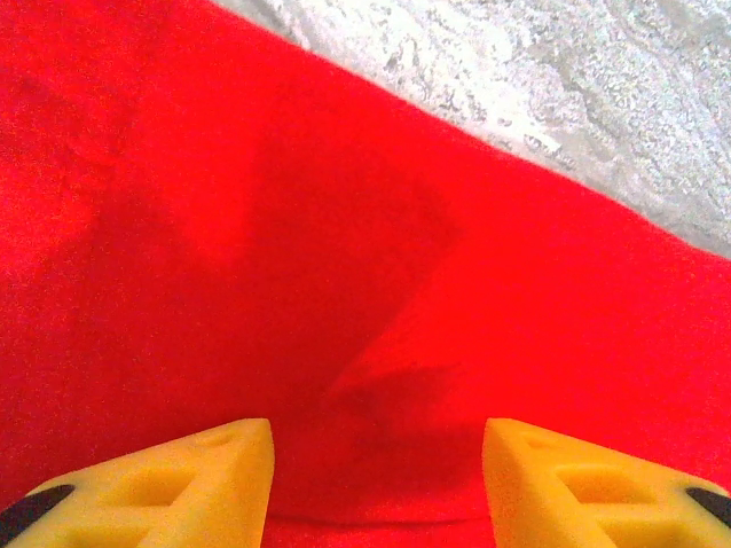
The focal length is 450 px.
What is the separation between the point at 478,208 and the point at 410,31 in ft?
0.138

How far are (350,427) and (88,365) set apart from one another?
0.172ft

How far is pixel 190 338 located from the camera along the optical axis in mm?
87

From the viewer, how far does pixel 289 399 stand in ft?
0.307

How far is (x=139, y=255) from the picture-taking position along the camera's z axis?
0.277ft

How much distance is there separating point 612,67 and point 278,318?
0.352ft

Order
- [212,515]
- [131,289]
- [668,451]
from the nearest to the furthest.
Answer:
[212,515]
[131,289]
[668,451]

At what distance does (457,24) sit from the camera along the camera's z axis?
102 millimetres

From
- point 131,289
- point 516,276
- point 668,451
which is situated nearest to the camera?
point 131,289

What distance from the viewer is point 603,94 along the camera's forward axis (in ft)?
0.382

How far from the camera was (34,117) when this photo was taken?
79 millimetres

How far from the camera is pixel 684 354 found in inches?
4.88

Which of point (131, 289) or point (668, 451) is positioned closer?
point (131, 289)

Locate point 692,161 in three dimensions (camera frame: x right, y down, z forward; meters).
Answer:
(0.095, -0.033, 0.128)

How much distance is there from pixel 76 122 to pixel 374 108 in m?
0.057

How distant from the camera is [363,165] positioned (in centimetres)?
9.5

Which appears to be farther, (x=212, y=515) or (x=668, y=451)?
(x=668, y=451)

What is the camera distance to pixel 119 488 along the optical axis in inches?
2.58

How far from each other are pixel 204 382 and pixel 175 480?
21mm

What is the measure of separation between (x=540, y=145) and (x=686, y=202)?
0.054 meters

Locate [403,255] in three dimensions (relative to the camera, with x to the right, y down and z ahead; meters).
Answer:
(0.008, -0.004, 0.099)

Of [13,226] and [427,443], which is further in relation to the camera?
[427,443]

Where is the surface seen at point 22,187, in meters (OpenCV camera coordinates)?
(-0.060, -0.015, 0.079)
